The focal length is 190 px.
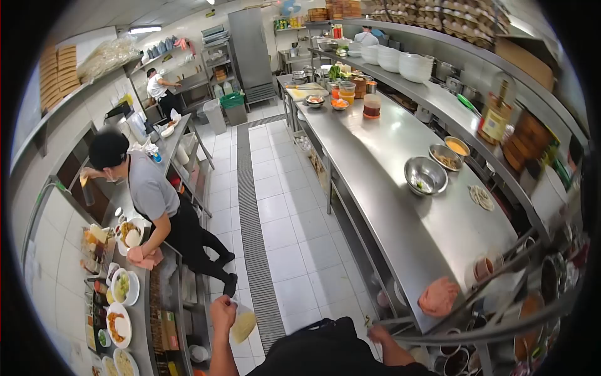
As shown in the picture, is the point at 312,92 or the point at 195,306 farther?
the point at 312,92

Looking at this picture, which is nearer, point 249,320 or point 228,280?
point 249,320

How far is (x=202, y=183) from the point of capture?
209.6 cm

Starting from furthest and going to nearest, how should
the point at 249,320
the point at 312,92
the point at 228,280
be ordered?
the point at 312,92 > the point at 228,280 > the point at 249,320

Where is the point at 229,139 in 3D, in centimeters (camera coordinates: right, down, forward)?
(-127.8, -84.3, 305.6)

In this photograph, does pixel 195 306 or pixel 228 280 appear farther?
pixel 228 280

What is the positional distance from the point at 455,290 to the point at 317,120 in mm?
1428

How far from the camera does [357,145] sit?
113.4 cm

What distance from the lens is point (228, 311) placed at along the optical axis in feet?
1.410

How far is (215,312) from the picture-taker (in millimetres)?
413

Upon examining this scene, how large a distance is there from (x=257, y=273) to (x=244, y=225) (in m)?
0.543

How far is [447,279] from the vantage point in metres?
0.536

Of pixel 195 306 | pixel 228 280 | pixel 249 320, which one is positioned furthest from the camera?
pixel 228 280

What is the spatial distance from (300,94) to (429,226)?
1.552m

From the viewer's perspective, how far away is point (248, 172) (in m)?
2.462

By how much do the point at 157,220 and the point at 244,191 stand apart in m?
1.558

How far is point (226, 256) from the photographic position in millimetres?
1579

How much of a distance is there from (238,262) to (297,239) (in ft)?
1.929

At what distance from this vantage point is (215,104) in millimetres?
2954

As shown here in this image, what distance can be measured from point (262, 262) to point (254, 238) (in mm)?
283

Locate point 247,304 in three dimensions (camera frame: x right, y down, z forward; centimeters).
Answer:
(-45.9, 94.9, 131.8)

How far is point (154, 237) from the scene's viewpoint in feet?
2.304

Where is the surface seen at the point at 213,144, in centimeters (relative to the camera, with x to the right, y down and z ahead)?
(-155.7, -76.0, 301.2)
